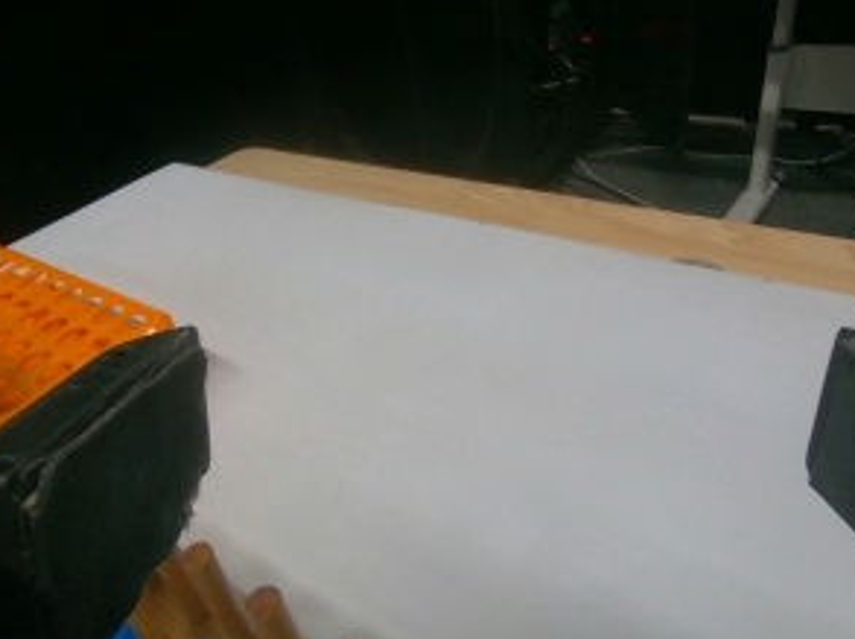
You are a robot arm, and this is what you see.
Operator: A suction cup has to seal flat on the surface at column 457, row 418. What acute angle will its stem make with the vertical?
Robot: About 0°.
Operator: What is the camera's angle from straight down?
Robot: About 54°.
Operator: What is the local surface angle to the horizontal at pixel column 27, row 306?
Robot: About 1°.
